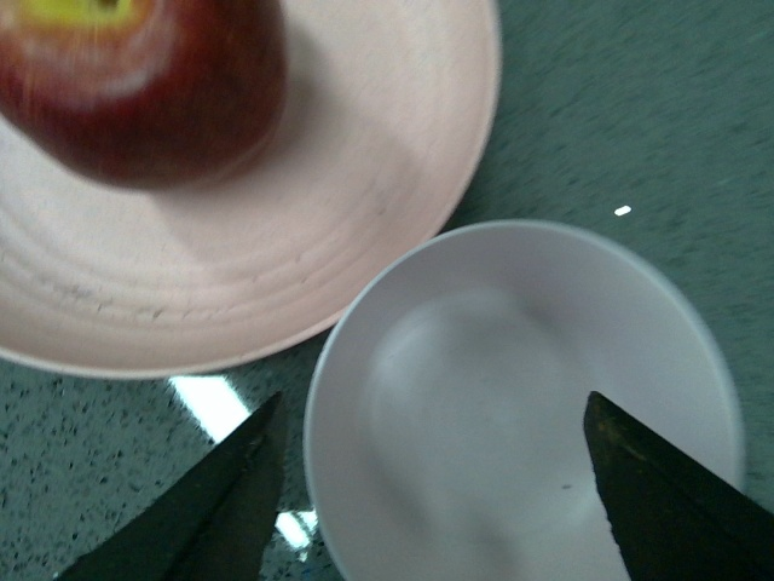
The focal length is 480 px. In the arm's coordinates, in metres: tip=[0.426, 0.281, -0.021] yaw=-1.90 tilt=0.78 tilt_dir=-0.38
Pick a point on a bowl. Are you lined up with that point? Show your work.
Bowl: pixel (364, 316)
Spot straight below the gripper: (397, 411)
Gap right in the picture ~ -0.013 m
Gap up in the picture ~ 0.024 m
Picture right, in the arm's axes = (cos(yaw), sin(yaw)) = (cos(-1.90), sin(-1.90)) = (-0.323, -0.946)
Picture up, in the arm's axes = (-sin(yaw), cos(yaw)) = (0.946, -0.323)
Move = gap right * picture right + gap up * picture up = -0.013 * (-0.323, -0.946) + 0.024 * (0.946, -0.323) = (0.027, 0.005) m
Goal = tip + move = (0.426, 0.281) + (0.027, 0.005) = (0.453, 0.286) m
Length of the move = sqrt(0.027**2 + 0.005**2) = 0.027 m
Lined up (within 0.02 m)? 0.027 >= 0.02, so no
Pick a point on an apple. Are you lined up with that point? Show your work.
Apple: pixel (144, 84)
Spot straight below the gripper: (397, 411)
Gap right in the picture ~ -0.067 m
Gap up in the picture ~ 0.072 m
Picture right, in the arm's axes = (cos(yaw), sin(yaw)) = (cos(-1.90), sin(-1.90)) = (-0.323, -0.946)
Picture up, in the arm's axes = (-sin(yaw), cos(yaw)) = (0.946, -0.323)
Move = gap right * picture right + gap up * picture up = -0.067 * (-0.323, -0.946) + 0.072 * (0.946, -0.323) = (0.090, 0.040) m
Goal = tip + move = (0.426, 0.281) + (0.090, 0.040) = (0.516, 0.321) m
Length of the move = sqrt(0.090**2 + 0.040**2) = 0.098 m
Lined up (within 0.02 m)? 0.098 >= 0.02, so no
